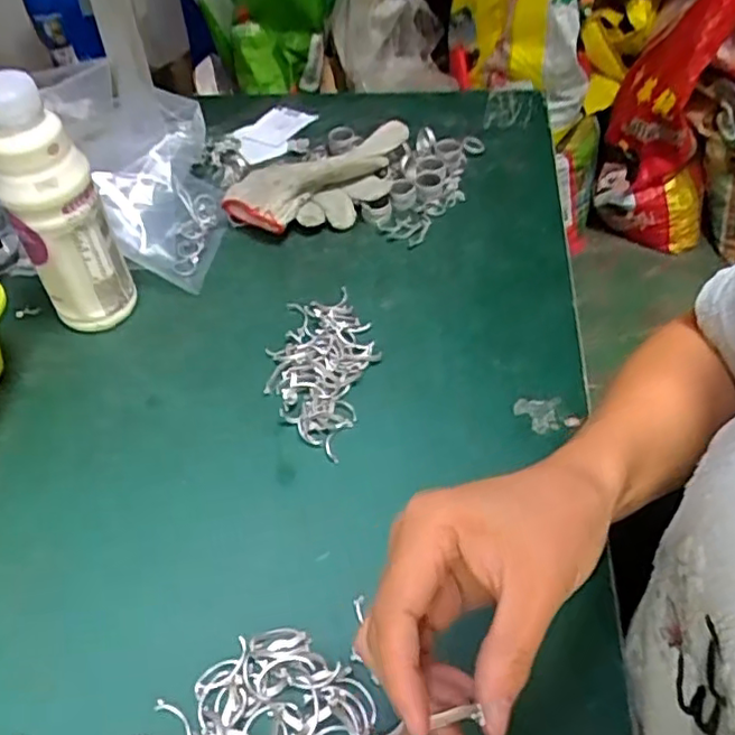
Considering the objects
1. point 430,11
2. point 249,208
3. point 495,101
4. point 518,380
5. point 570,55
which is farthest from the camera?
point 430,11

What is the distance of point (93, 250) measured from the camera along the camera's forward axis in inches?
20.38

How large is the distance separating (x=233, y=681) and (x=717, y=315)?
1.090 feet

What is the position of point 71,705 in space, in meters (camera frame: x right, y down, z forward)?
(-0.165, 0.188, 0.361)

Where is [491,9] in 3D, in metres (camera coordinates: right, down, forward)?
(0.253, -0.736, 1.472)

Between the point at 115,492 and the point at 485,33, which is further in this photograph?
the point at 485,33

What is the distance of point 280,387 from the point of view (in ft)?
1.680

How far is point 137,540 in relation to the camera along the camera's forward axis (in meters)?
0.441

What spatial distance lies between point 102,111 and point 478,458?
551mm

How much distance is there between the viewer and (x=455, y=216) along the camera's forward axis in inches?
25.72

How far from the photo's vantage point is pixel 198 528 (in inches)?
17.32

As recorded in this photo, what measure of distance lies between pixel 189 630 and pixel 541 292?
0.380 m

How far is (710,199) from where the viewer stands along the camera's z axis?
1.692m

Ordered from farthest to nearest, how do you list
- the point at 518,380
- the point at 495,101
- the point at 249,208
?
the point at 495,101 > the point at 249,208 > the point at 518,380

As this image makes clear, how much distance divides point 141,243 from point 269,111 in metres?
0.277

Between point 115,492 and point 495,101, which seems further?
point 495,101

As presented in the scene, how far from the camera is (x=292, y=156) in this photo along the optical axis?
753 millimetres

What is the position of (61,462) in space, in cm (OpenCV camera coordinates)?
(-22.5, 7.0, 48.7)

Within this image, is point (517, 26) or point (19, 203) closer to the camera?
point (19, 203)

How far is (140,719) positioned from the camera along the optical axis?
355 millimetres

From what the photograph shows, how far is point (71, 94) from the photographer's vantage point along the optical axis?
69.1 centimetres

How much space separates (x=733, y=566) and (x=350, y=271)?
42.1 centimetres

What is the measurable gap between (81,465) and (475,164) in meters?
0.478
